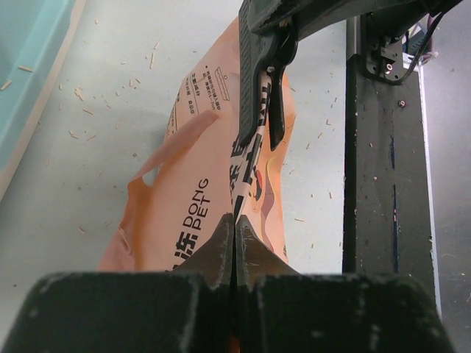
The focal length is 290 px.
Tell me the gap between the fingertips and the litter box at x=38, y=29. No need to be exact. Don't use digits. Answer: seven inches
How far off are the gripper fingertips from the bag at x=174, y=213? No need to be exact. Don't use digits. Answer: two inches
